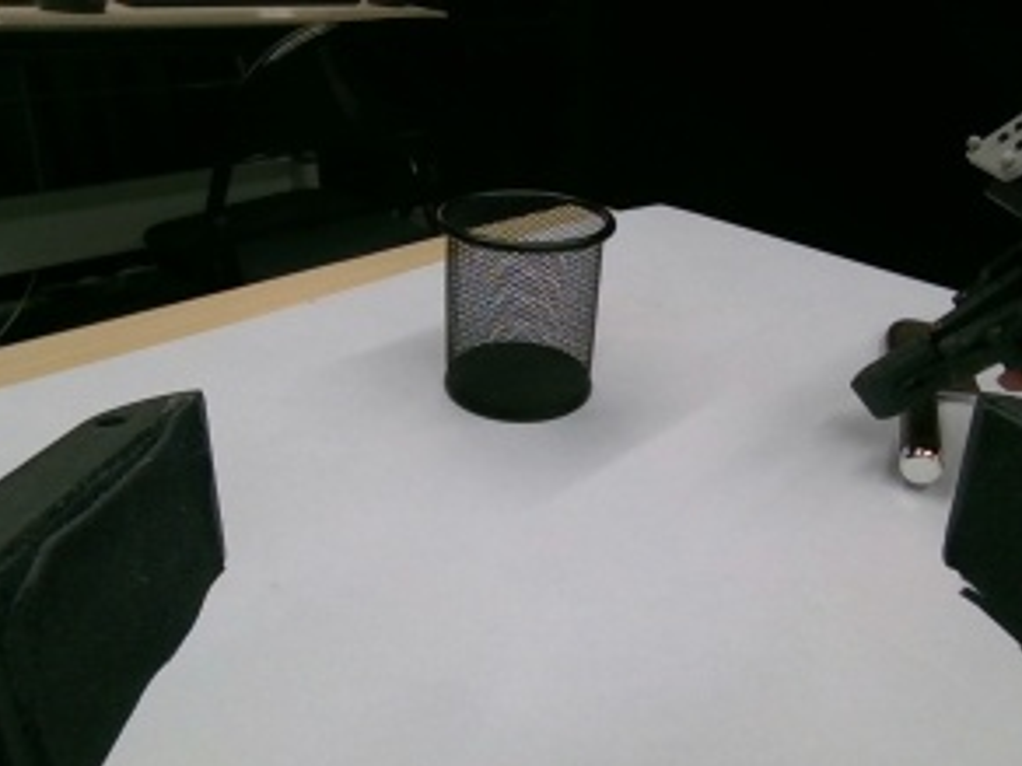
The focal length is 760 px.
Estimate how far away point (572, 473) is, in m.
0.365
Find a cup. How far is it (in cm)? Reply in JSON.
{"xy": [516, 358], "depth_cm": 38.3}
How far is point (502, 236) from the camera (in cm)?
41.6
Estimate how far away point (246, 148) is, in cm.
102.1
